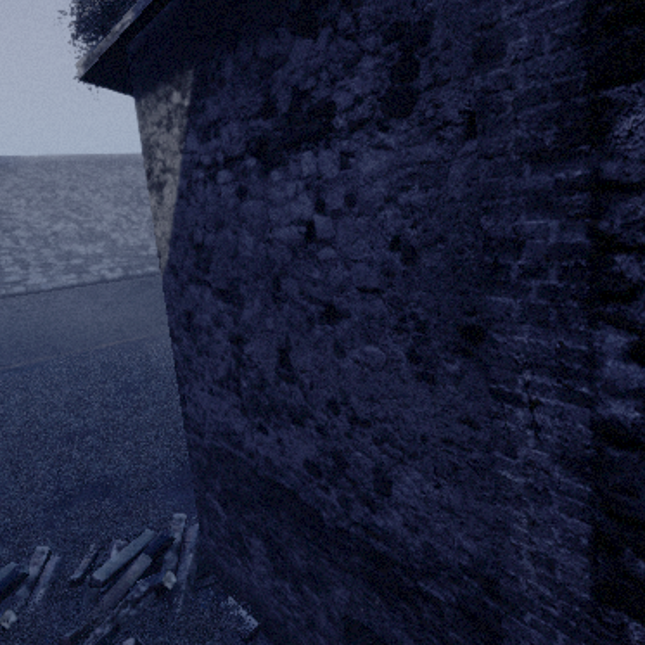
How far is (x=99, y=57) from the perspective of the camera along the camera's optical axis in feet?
19.9

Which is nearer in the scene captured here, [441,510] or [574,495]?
[574,495]

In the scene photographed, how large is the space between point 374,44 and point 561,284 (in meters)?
2.20

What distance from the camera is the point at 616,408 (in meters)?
1.84

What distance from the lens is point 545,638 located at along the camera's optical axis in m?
2.32

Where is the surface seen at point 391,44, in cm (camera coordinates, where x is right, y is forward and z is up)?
(42, 322, 167)

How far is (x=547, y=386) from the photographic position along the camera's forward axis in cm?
205

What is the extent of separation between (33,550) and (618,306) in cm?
1013

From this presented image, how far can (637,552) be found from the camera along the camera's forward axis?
74.4 inches

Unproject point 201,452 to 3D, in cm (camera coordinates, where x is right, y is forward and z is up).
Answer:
(-160, 757, -172)

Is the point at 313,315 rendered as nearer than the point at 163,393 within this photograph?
Yes

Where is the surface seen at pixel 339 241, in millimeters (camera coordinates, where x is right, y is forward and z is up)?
(135, 4051, 606)

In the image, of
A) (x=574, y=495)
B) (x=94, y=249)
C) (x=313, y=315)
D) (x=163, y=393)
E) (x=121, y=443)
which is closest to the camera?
(x=574, y=495)

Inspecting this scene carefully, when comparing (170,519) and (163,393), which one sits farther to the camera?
(163,393)

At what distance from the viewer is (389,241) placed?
11.9 ft

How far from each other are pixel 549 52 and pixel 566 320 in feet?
3.00

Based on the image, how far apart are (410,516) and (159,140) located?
509 centimetres

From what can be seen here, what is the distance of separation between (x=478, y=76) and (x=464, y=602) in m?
3.43

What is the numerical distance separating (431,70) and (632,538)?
2.49 meters

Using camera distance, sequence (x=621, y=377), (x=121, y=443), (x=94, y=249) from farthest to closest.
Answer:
(x=94, y=249), (x=121, y=443), (x=621, y=377)

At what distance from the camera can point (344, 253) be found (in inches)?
159

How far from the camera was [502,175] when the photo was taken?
203cm

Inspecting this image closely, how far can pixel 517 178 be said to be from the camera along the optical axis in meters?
1.97
